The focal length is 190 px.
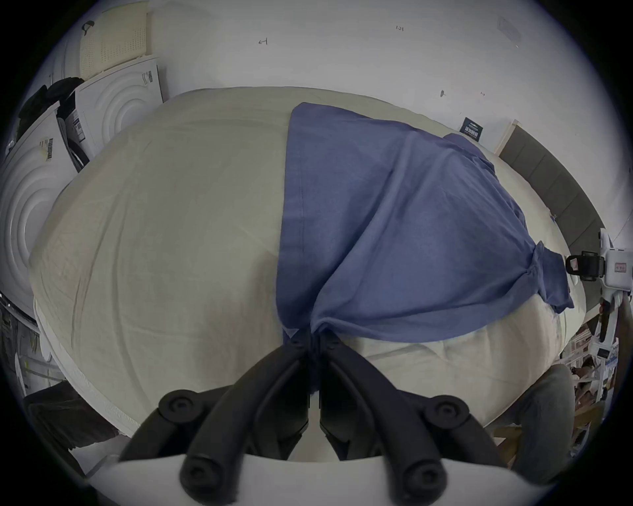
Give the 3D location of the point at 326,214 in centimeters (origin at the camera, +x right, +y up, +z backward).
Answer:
(0.9, 3.8, -17.9)

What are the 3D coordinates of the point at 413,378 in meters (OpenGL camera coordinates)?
(0.073, -0.095, -0.110)

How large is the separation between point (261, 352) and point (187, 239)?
12.2 cm

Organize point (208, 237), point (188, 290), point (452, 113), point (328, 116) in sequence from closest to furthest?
point (188, 290), point (208, 237), point (328, 116), point (452, 113)

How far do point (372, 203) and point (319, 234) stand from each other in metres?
0.08

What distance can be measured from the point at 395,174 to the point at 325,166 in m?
0.10

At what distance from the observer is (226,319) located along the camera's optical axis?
119mm

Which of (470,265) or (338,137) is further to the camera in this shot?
(338,137)

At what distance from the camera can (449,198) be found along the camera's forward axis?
8.96 inches

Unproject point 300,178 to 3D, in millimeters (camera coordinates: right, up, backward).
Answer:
(-19, 88, -207)

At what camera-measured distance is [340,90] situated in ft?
2.33

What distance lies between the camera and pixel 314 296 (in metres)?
0.13

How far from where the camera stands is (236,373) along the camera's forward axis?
0.330 ft

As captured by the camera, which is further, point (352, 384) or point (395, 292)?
point (395, 292)

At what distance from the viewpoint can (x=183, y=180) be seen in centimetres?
19.1

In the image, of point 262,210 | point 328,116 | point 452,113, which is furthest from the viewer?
point 452,113

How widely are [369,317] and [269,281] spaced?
0.264 feet

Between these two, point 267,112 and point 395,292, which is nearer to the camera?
point 395,292

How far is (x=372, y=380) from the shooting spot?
60mm

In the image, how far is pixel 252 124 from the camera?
286mm

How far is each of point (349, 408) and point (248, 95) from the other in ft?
2.56

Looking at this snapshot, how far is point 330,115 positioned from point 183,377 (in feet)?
1.54

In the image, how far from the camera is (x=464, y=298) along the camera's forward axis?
0.15 meters
